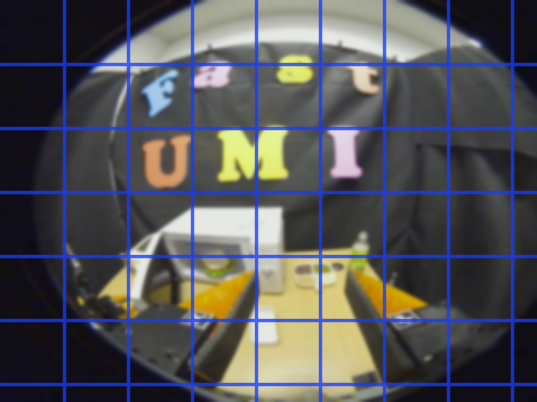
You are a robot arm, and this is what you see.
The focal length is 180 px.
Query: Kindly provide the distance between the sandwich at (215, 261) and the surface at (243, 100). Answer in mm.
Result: A straight line from the sandwich at (215, 261) to the surface at (243, 100) would be 861 mm long.
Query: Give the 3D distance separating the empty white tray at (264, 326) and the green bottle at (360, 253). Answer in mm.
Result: In the real scene, the empty white tray at (264, 326) and the green bottle at (360, 253) are separated by 431 mm, point to point.
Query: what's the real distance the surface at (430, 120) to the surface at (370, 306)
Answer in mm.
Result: The distance from the surface at (430, 120) to the surface at (370, 306) is 1069 mm.
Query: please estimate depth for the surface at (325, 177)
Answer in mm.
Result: Looking through the camera, the surface at (325, 177) is about 842 mm away.
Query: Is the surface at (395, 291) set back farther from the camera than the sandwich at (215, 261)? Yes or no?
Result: no
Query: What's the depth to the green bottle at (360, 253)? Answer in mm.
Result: The z-distance from the camera to the green bottle at (360, 253) is 553 mm.
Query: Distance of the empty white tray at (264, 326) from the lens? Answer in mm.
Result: The range from the camera to the empty white tray at (264, 326) is 375 mm.
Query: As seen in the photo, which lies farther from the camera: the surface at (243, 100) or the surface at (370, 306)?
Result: Given the surface at (243, 100) and the surface at (370, 306), the farther one from the lens is the surface at (243, 100).
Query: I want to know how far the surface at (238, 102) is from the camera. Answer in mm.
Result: The distance between the lens and the surface at (238, 102) is 786 mm.
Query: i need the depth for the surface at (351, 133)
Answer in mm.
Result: From where the picture was taken, the surface at (351, 133) is about 771 mm away.
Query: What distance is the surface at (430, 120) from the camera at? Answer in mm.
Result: The distance from the camera to the surface at (430, 120) is 550 mm.
